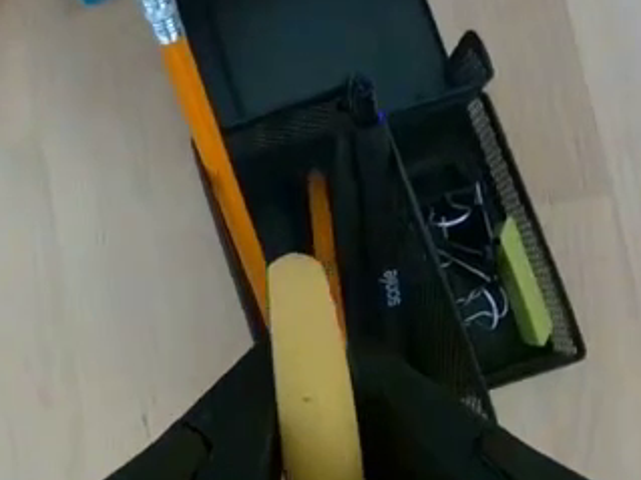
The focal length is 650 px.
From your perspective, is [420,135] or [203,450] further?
[420,135]

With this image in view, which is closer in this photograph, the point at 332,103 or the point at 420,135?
the point at 332,103

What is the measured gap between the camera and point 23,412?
264 millimetres

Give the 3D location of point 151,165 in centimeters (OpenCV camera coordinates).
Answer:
(-7.4, -3.2, 27.8)

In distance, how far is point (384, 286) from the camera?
0.657 feet

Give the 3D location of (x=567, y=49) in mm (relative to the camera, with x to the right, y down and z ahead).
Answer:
(103, -80, 286)

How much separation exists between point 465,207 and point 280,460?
0.652 feet

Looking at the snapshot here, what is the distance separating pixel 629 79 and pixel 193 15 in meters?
0.186

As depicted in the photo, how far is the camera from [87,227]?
0.899 feet

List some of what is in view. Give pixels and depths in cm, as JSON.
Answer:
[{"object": "pencils", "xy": [203, 115], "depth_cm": 16.6}]

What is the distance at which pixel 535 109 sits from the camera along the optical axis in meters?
0.283

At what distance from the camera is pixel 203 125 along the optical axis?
0.549ft

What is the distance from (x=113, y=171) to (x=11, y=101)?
5.8 cm

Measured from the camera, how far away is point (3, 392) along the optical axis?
0.265m

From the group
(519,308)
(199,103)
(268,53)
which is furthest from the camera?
(268,53)

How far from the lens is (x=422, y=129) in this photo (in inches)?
10.55

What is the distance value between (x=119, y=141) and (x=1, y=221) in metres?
0.063

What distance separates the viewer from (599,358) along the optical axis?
27.2 centimetres
